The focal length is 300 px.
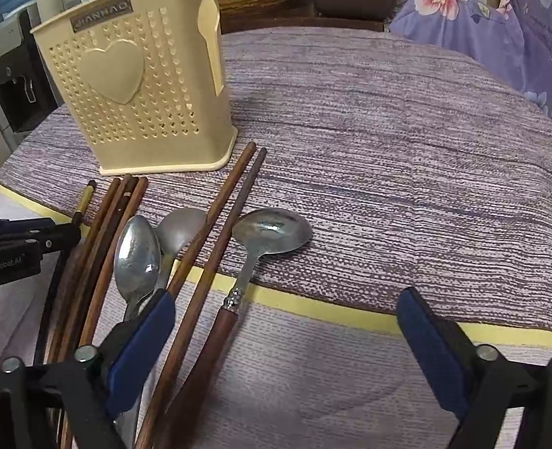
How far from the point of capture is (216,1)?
0.573 feet

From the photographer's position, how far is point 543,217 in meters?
0.164

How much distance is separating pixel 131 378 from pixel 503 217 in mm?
234

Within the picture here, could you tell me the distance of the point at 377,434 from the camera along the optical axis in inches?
4.18

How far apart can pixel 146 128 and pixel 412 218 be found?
0.205m

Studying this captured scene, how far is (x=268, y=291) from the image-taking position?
0.536 ft

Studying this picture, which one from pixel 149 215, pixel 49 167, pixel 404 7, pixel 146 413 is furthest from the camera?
pixel 404 7

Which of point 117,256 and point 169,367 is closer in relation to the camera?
point 169,367

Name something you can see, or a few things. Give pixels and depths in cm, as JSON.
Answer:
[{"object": "wooden-handled spoon", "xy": [209, 357], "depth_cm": 13.4}]

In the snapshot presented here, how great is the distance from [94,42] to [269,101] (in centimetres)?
19.5

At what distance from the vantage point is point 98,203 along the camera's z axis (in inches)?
8.87

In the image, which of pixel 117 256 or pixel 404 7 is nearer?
pixel 117 256

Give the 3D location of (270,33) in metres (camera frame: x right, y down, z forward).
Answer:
(-0.014, -0.368, 0.499)

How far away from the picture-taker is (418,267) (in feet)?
0.530

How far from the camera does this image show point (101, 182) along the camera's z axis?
24.4cm

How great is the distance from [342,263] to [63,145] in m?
0.358

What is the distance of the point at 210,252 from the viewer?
185 millimetres

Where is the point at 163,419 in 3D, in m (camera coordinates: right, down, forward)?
(-0.056, 0.097, 0.118)
